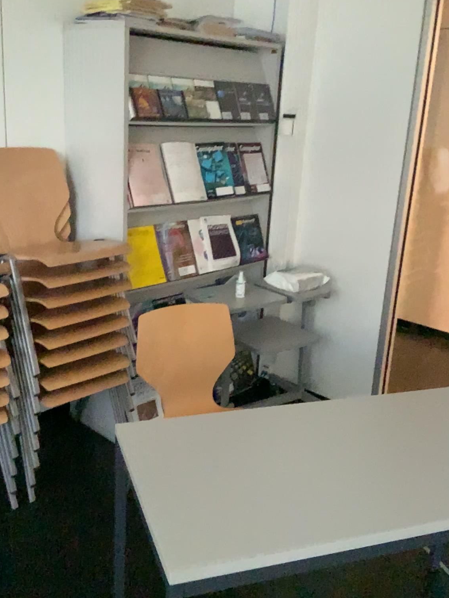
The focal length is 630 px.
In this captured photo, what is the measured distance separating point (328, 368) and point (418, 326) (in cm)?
167

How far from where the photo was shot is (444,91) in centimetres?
432

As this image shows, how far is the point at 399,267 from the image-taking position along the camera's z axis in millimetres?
3085

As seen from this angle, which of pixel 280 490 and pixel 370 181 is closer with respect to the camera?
pixel 280 490

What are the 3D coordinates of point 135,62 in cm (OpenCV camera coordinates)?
(-38, -101, 265)

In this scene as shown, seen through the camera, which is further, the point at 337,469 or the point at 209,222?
the point at 209,222

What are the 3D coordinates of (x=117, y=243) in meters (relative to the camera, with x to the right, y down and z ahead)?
(-0.47, -0.24, 2.76)

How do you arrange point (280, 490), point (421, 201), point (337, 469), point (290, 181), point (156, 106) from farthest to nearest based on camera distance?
point (421, 201)
point (290, 181)
point (156, 106)
point (337, 469)
point (280, 490)

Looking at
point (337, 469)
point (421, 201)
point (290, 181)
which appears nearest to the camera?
point (337, 469)

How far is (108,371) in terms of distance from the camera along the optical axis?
2636mm

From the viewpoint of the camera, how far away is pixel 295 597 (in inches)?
85.7

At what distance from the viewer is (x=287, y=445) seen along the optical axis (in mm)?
1722

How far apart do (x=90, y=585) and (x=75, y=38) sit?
2183 millimetres

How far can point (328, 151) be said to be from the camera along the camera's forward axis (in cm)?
320

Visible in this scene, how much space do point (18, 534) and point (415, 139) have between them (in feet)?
7.81

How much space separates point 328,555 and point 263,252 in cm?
226

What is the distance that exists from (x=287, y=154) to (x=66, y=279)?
149 cm

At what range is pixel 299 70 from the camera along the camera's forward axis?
10.5 feet

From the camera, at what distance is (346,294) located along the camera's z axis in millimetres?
3282

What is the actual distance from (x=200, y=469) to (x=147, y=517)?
8.7 inches

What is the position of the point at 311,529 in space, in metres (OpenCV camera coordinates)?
(0.19, 0.50, 1.40)

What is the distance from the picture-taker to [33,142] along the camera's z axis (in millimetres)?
2748

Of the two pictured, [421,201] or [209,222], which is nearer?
[209,222]
